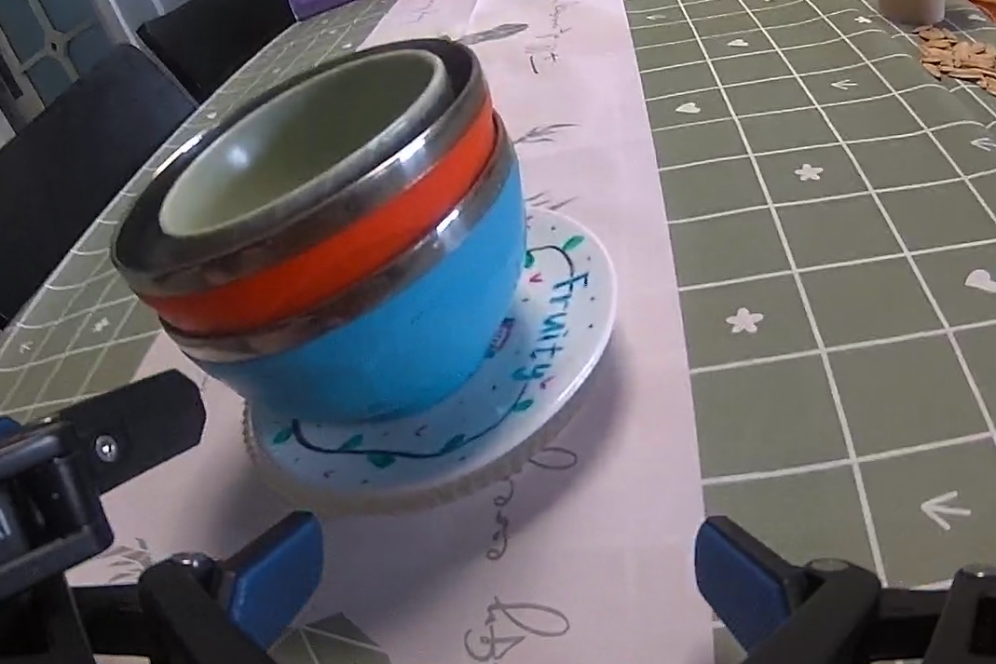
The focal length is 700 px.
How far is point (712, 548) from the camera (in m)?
0.12
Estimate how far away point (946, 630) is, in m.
0.07
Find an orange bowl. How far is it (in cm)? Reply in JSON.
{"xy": [296, 284], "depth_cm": 16.4}
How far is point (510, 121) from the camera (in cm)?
43.8
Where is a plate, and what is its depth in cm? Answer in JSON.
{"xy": [513, 406], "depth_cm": 21.7}
